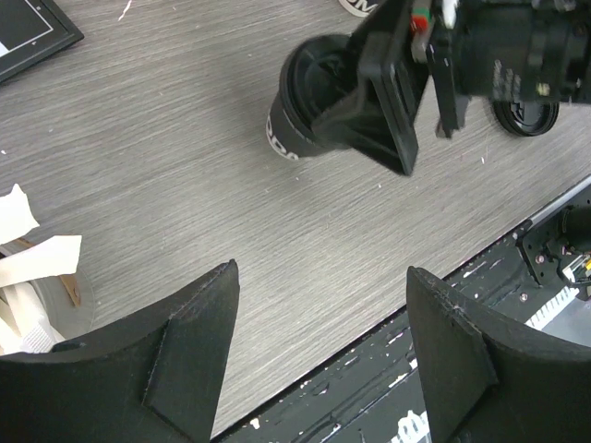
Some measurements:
the surface at [248, 246] observed depth = 14.9 inches
line length the surface at [238, 388] to the surface at [248, 246] = 5.0 inches
the surface at [475, 242] depth value = 18.5 inches
the surface at [418, 55] depth estimate = 7.2 inches
nearest pick (the surface at [71, 408], the surface at [507, 215]) = the surface at [71, 408]
the surface at [238, 388] depth from viewpoint = 14.2 inches
3D dist the surface at [212, 262] to the surface at [475, 242] = 12.2 inches
line length the surface at [71, 408] to the surface at [418, 55] = 7.3 inches
